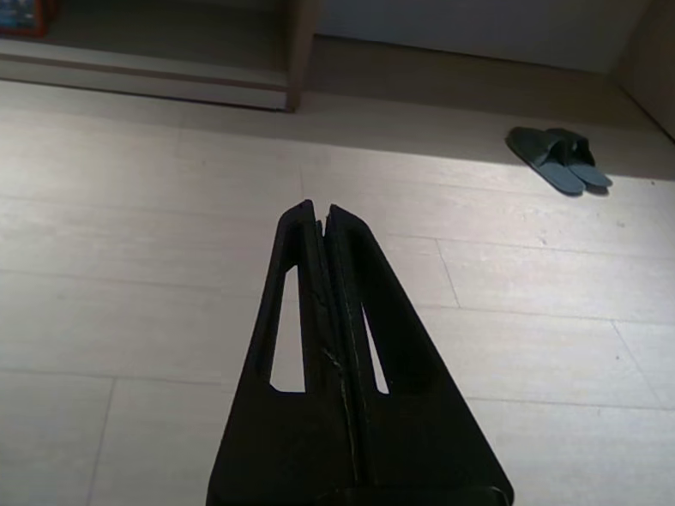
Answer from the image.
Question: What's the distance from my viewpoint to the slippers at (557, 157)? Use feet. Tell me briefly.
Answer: Roughly 5.0 feet from the viewpoint.

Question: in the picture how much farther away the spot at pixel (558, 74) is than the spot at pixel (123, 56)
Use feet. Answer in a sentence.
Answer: The gap is 2.1 feet.

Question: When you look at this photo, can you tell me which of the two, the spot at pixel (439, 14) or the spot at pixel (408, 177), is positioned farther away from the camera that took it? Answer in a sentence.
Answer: The spot at pixel (439, 14) is the more distant one.

